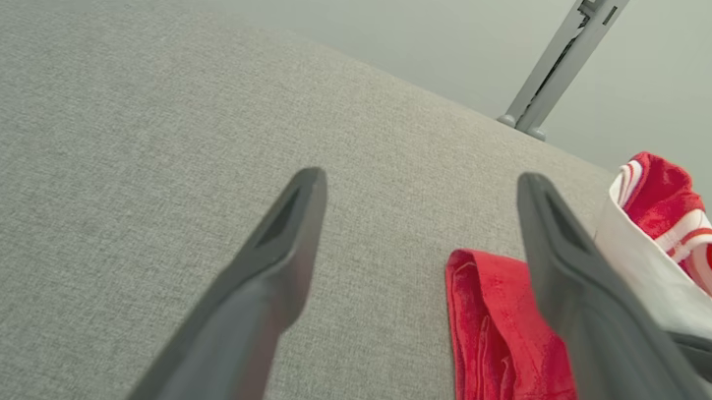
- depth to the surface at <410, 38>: 835 mm
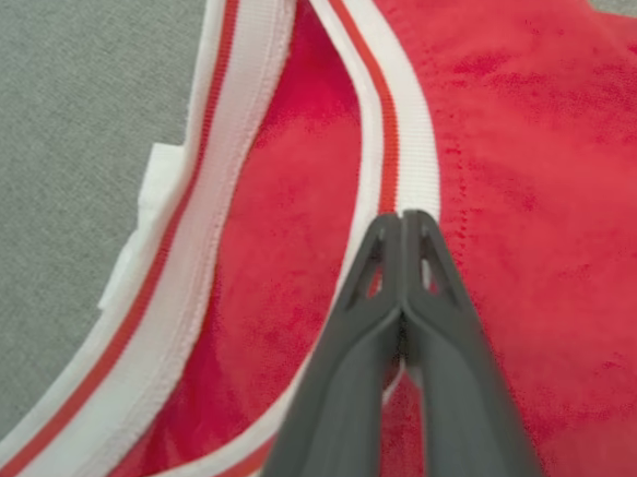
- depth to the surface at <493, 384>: 67 mm
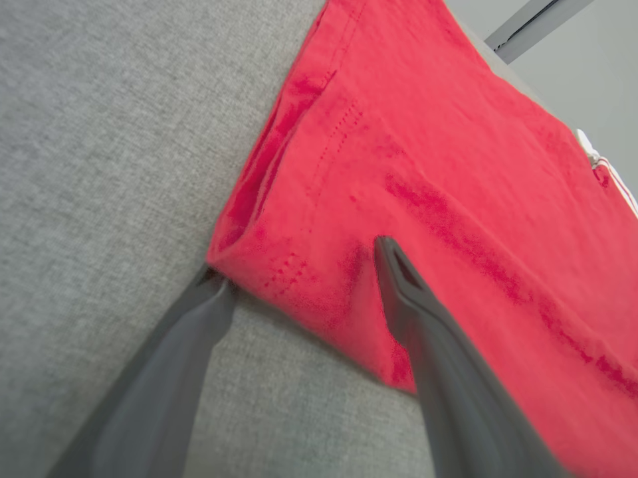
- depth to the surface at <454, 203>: 146 mm
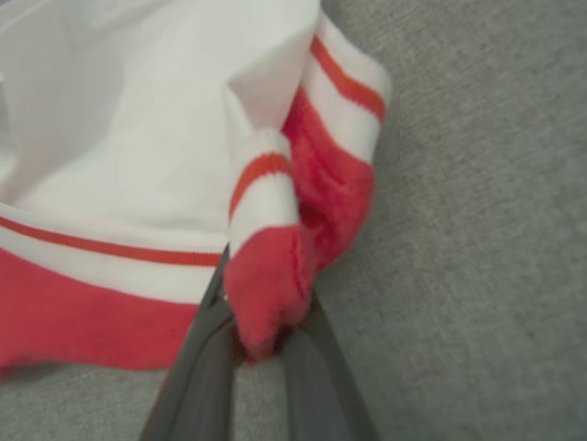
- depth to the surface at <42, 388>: 126 mm
